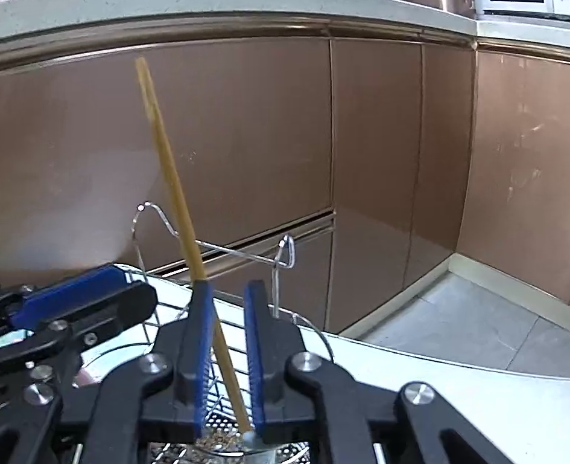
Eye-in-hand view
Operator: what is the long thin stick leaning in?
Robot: a wire basket or rack
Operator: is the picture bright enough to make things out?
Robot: yes, it's lit well enough to see things clearly, though the image is a little soft.
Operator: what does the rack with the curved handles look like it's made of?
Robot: it looks like it's made of shiny metal wire.
Operator: Depth order question: does the counter @ (173,3) come after the spot at pixel (380,147) going away from the camera? Return a boolean.
Robot: False
Operator: how much further back is the spot at pixel (445,35) compared to the spot at pixel (6,353)
I need it in inches. A rough figure will do.
Robot: 25
